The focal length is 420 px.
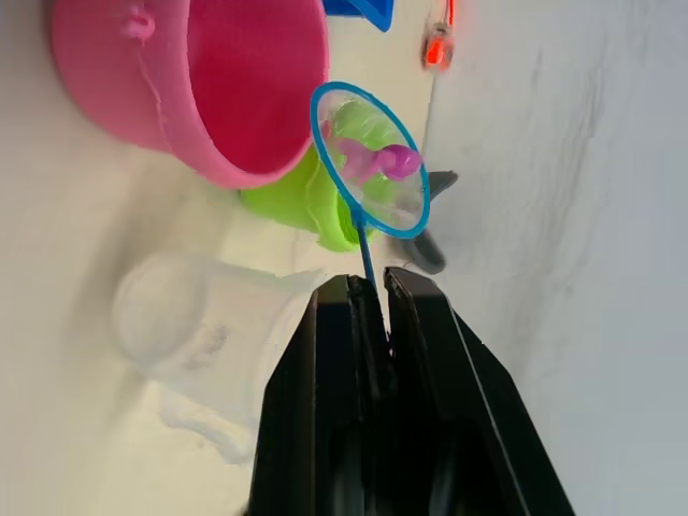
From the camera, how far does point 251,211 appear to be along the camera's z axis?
14.23 inches

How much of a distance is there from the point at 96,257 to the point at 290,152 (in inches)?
5.33

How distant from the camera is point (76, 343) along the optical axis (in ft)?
0.827

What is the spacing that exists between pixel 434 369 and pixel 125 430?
1.013 ft

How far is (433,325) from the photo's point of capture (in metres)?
0.068

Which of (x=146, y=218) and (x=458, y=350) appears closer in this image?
(x=458, y=350)

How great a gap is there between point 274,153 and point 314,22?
72 millimetres

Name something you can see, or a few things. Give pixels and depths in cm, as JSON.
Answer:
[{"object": "pink toy fish", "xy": [390, 162], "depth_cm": 20.1}]

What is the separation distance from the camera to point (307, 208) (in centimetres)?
30.2

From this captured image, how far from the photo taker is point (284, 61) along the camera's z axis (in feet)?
0.779

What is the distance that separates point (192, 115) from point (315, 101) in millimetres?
51

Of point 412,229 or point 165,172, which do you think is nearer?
point 412,229

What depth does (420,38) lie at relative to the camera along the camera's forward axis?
2.042 feet

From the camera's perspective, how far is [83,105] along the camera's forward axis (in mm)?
214

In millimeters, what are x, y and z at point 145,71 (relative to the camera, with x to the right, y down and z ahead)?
(-78, -72, 164)

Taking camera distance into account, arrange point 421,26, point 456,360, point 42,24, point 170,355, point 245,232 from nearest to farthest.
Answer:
1. point 456,360
2. point 42,24
3. point 170,355
4. point 245,232
5. point 421,26

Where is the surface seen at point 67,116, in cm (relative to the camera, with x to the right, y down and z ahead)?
(-14.2, -7.1, 21.4)

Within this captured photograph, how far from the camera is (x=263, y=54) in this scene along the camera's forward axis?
239 millimetres
